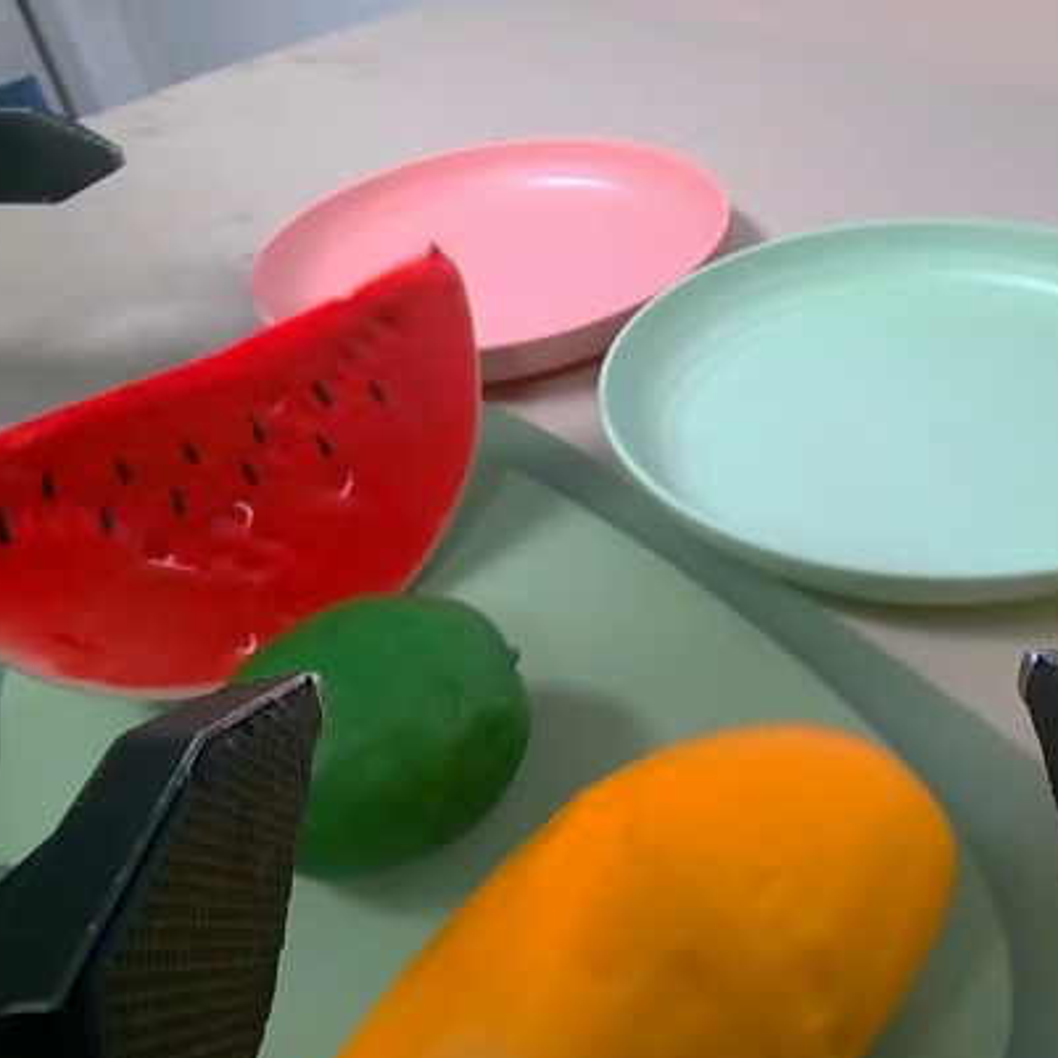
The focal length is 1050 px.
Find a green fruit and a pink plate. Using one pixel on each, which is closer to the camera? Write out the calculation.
Green fruit: pixel (428, 718), depth ~ 20.0 cm
Pink plate: pixel (610, 251), depth ~ 42.7 cm
Compare the depths: 20.0 < 42.7
Closer to the camera: green fruit
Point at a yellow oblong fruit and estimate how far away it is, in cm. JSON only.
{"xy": [653, 990], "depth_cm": 14.5}
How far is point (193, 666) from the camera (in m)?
0.25
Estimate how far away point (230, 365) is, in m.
0.25
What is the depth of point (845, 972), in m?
0.15
